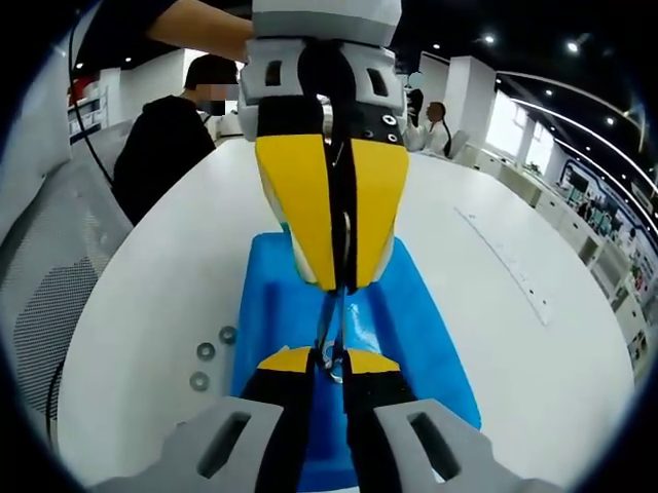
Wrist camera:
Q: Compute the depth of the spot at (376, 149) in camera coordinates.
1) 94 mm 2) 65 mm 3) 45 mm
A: 2)
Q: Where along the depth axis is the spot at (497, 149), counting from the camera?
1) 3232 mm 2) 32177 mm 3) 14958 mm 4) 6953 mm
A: 1)
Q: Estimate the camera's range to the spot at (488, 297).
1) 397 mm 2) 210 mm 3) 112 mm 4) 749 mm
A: 2)
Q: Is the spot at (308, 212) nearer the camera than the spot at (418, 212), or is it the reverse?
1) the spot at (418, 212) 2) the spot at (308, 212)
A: 2)
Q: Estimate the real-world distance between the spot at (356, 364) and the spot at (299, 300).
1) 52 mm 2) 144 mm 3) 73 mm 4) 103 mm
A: 4)
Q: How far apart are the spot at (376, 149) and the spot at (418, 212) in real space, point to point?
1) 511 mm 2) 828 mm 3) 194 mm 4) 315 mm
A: 4)
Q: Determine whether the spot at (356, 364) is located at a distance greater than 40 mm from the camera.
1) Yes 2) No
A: 1)
